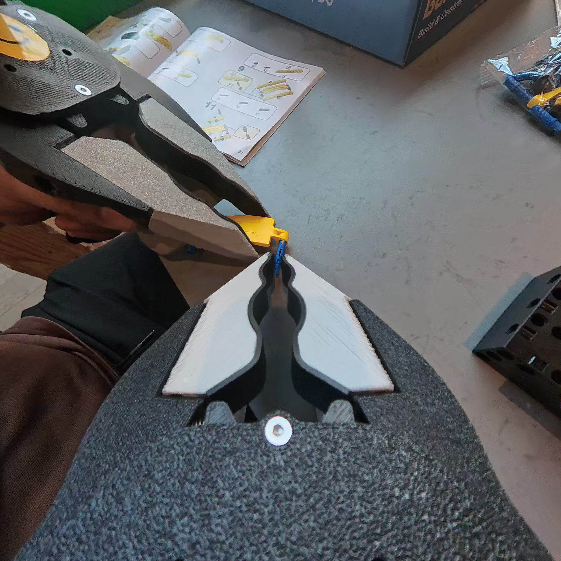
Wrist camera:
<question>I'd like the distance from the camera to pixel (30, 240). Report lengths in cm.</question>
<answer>71 cm</answer>
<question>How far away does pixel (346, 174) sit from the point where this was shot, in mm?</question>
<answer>176 mm</answer>
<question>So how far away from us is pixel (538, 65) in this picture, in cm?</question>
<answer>16 cm</answer>
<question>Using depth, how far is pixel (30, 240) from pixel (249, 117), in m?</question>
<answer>0.89 m</answer>
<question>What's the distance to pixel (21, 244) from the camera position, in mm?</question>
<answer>708 mm</answer>
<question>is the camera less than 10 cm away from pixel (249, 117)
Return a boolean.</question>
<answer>false</answer>
